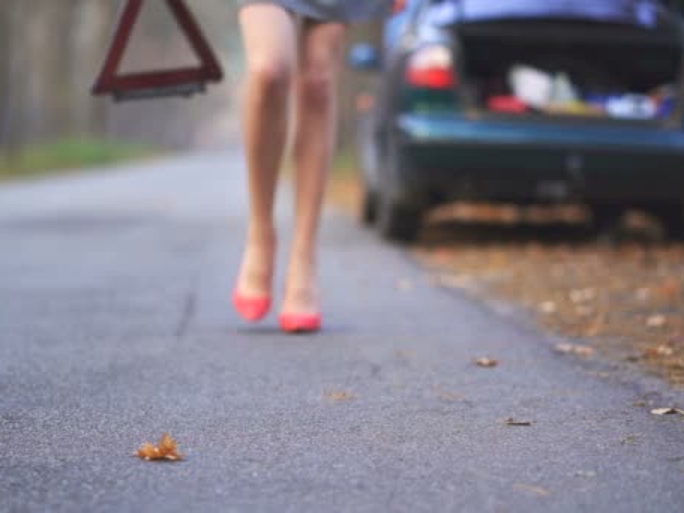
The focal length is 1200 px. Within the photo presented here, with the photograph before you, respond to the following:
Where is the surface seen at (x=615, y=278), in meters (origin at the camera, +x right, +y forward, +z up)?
(1.33, 5.90, -0.11)

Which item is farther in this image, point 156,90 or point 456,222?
point 456,222

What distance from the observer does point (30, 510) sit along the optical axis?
2094mm

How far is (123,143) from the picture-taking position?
51.7 meters

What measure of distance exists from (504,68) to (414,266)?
1.63 meters

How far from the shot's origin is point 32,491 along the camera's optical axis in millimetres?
2210

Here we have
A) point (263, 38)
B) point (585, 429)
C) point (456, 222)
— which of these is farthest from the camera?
point (456, 222)

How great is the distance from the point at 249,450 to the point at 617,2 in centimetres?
521

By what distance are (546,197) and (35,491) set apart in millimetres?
5110

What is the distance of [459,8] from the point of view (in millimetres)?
6929

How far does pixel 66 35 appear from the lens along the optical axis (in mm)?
36957

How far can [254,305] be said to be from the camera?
167 inches

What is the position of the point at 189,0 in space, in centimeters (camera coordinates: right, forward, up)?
(-59, 466, 100)

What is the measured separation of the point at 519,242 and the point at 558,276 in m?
1.89

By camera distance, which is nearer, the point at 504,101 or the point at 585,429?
the point at 585,429

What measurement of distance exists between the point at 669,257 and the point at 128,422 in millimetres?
4715

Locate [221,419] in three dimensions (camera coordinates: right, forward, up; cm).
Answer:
(-29, 284, -39)

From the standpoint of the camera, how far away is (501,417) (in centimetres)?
290

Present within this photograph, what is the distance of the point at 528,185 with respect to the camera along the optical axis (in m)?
6.87

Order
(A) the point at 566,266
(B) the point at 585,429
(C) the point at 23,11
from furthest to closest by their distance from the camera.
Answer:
(C) the point at 23,11, (A) the point at 566,266, (B) the point at 585,429

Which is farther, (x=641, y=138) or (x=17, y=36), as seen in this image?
(x=17, y=36)

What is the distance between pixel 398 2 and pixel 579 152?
217 cm

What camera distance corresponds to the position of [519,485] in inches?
91.0
